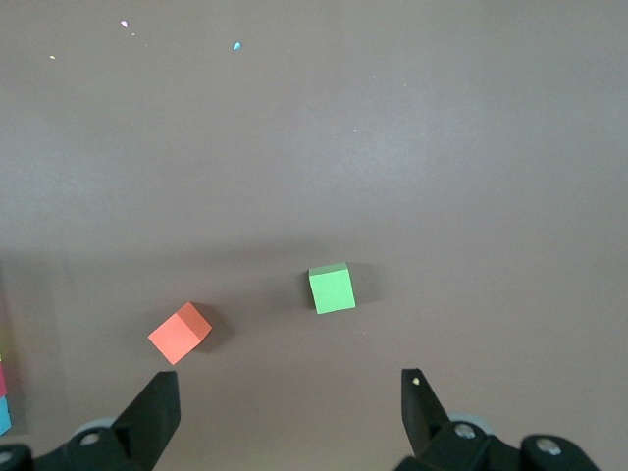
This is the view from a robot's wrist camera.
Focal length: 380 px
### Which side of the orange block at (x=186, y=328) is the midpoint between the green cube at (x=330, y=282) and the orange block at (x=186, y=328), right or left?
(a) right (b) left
a

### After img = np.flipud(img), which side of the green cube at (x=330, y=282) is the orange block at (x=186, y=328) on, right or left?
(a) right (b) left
b

